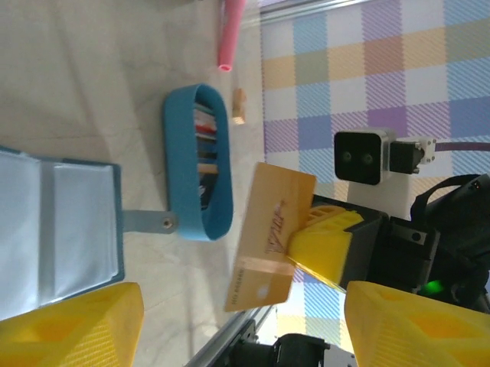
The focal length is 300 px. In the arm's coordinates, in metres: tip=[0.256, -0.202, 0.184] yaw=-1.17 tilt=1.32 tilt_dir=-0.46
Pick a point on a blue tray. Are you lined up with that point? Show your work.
Blue tray: at (186, 191)
Going straight down, the gripper lands: left of the image
Error right in the image ≈ 0.196 m
Error up in the image ≈ 0.082 m
Image right, in the arm's axes = (cos(yaw), sin(yaw)) = (cos(-1.17), sin(-1.17)) = (0.390, -0.921)
Image up, in the arm's axes = (-sin(yaw), cos(yaw)) = (0.921, 0.390)
Move = error right * image right + error up * image up = 0.196 * (0.390, -0.921) + 0.082 * (0.921, 0.390) = (0.152, -0.149) m
Goal = tip + move = (0.256, -0.202) + (0.152, -0.149) = (0.408, -0.351) m
Distance to move = sqrt(0.152^2 + (-0.149)^2) = 0.213 m
Lined up (within 0.02 m)? 0.213 >= 0.02, so no
